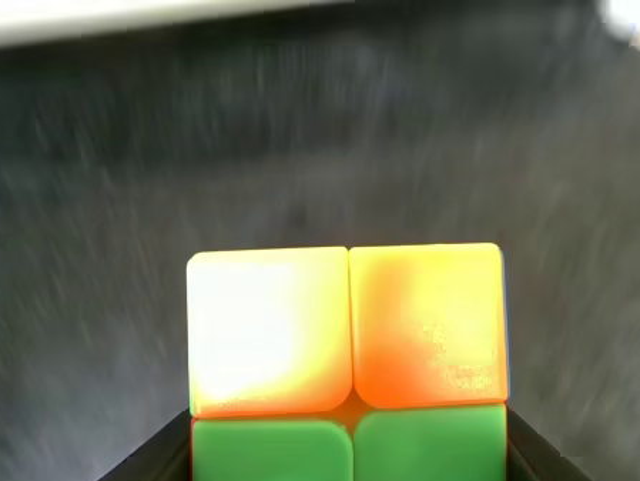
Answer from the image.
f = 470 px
How wide does the hand have to open to take the cube located at (429,333)?
(A) 1.1 inches
(B) 0.6 inches
Answer:
(A) 1.1 inches
